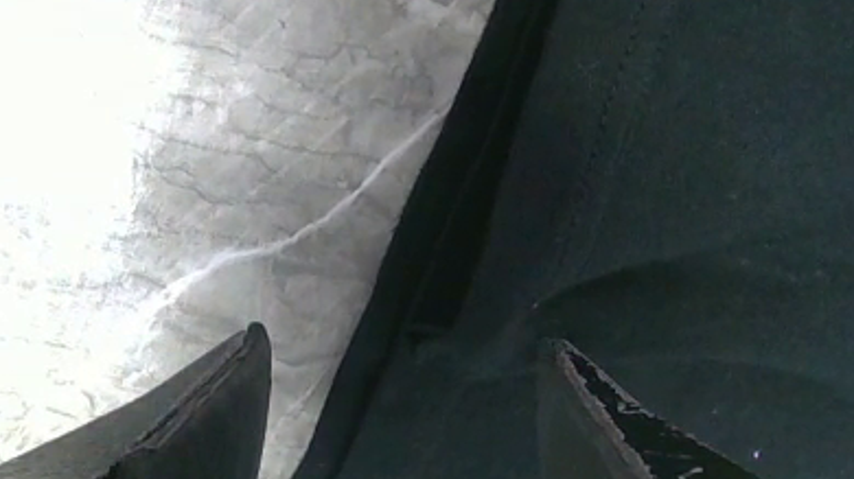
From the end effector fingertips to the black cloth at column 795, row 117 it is 91 mm.
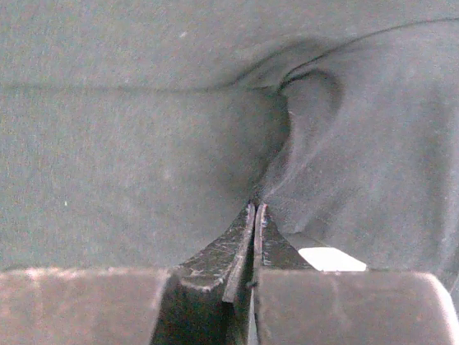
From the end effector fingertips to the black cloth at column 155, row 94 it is 69 mm.
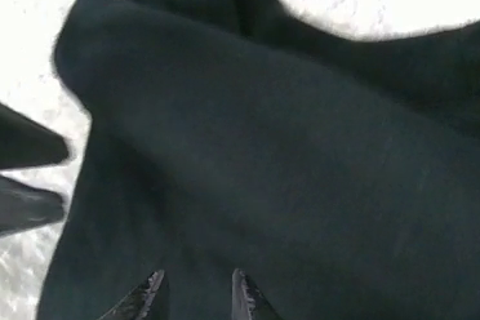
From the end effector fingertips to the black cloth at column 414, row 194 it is 71 mm.
